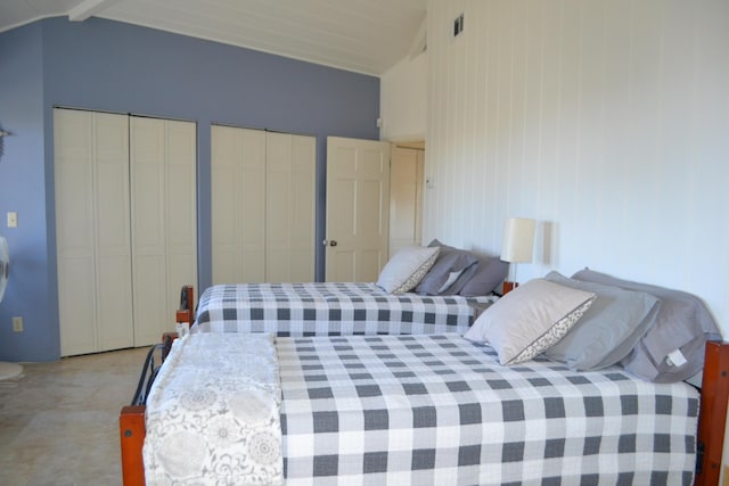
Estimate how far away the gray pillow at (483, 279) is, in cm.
303.1
